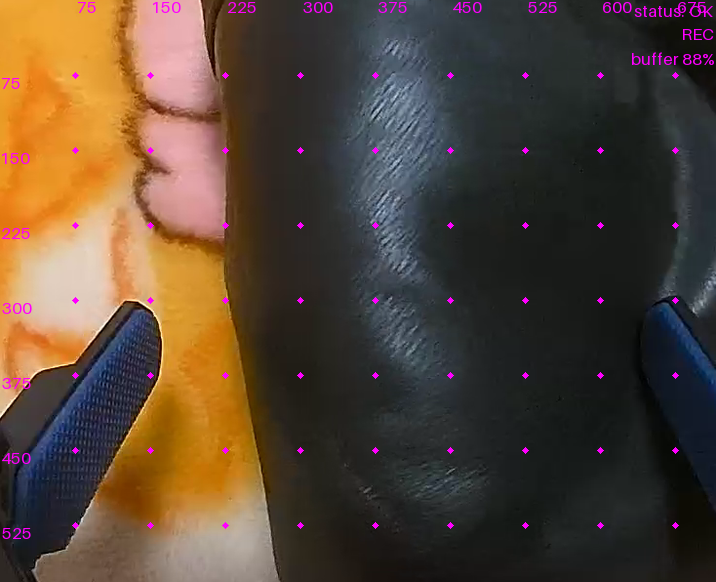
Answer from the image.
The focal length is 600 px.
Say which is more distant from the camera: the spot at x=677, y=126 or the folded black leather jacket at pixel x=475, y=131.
Of the spot at x=677, y=126 and the folded black leather jacket at pixel x=475, y=131, the one with the larger depth is the spot at x=677, y=126.
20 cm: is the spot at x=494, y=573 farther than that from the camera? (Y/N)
N.
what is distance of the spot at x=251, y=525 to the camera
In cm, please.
The spot at x=251, y=525 lies at roughly 14.2 cm from the camera.
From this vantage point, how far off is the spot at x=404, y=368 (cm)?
The camera's distance to the spot at x=404, y=368 comes out to 9.2 cm.
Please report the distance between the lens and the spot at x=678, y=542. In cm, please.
The range from the camera to the spot at x=678, y=542 is 9.7 cm.
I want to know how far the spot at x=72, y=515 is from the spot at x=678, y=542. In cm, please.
A straight line from the spot at x=72, y=515 to the spot at x=678, y=542 would be 10.5 cm long.
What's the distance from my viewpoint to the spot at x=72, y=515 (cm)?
In this image, the depth of the spot at x=72, y=515 is roughly 8.2 cm.
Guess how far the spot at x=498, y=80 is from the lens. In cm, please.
The spot at x=498, y=80 has a depth from the camera of 10.1 cm.
